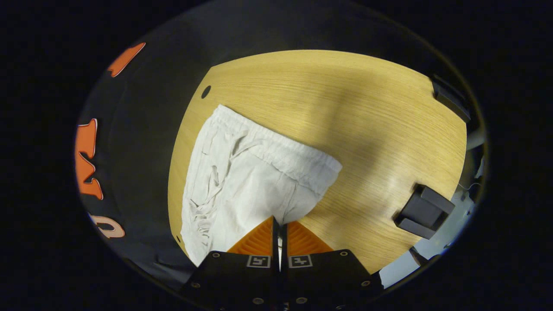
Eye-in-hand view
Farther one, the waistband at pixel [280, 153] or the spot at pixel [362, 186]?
The waistband at pixel [280, 153] is the farther one.
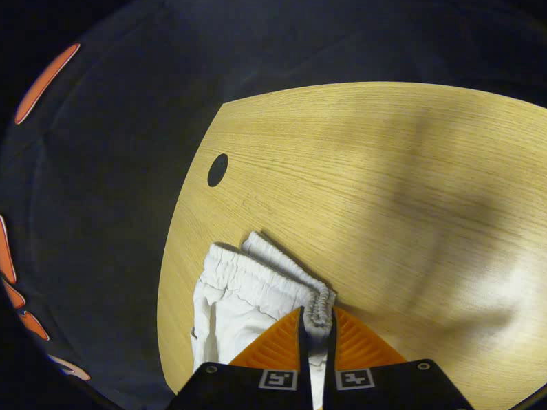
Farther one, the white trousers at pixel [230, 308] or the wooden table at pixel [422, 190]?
The white trousers is the farther one.
